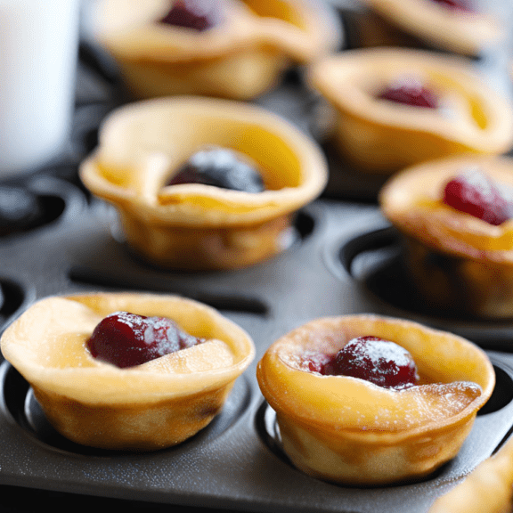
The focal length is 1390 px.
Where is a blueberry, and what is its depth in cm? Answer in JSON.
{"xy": [219, 171], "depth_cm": 40.4}
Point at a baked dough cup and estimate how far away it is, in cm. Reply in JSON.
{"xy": [203, 206], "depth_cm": 38.4}
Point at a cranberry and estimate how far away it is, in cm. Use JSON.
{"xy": [136, 338], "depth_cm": 33.5}
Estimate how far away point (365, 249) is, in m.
0.439
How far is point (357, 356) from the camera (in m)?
0.340
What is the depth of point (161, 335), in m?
0.340
